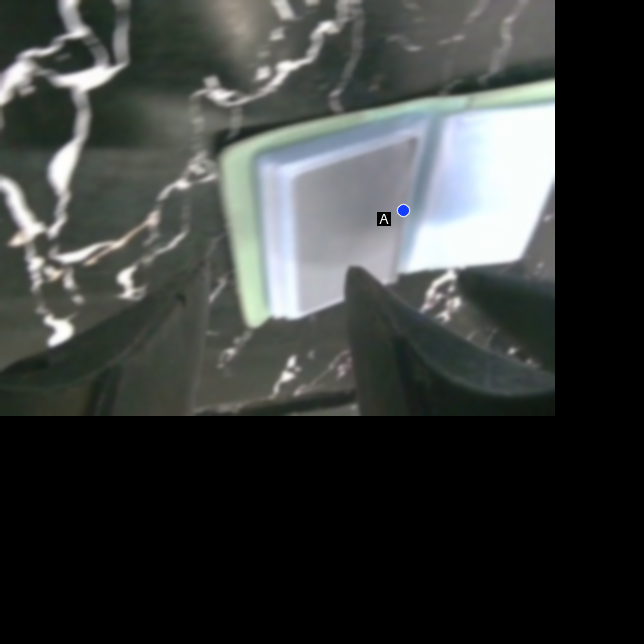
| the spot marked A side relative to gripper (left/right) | right |
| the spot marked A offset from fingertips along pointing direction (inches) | 2.4 |
